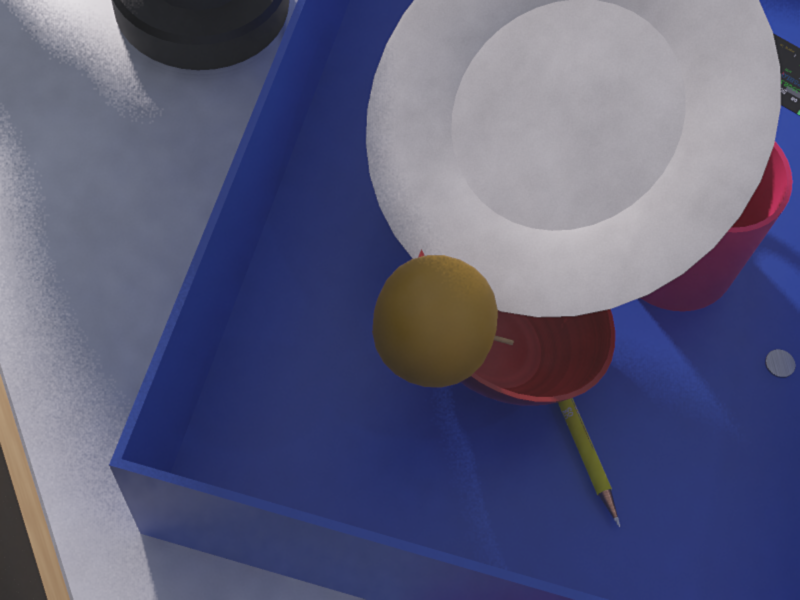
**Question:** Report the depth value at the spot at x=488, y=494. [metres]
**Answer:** 0.686 m.

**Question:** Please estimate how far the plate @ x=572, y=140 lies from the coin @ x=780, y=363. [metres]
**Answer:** 0.204 m.

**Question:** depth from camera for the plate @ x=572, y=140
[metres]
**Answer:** 0.662 m.

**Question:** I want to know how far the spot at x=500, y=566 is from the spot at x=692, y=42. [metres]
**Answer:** 0.309 m.

